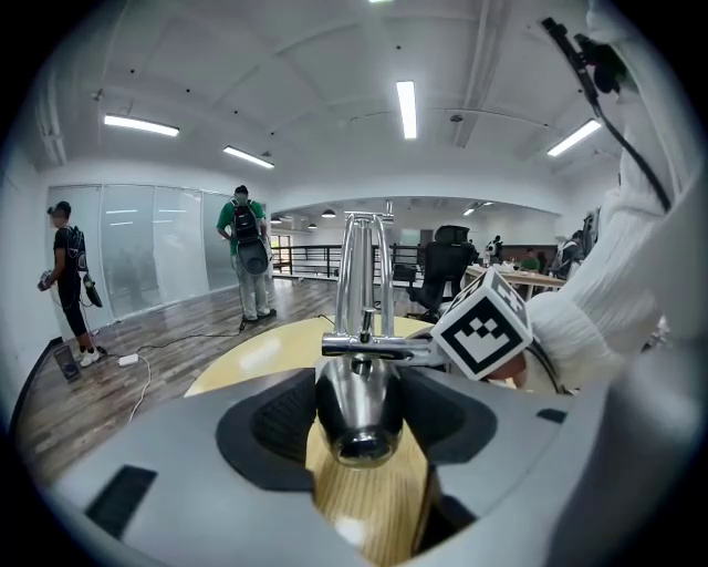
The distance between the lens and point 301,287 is 12.9 ft.
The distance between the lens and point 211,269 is 10.7 ft.
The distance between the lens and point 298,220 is 18.3 ft.
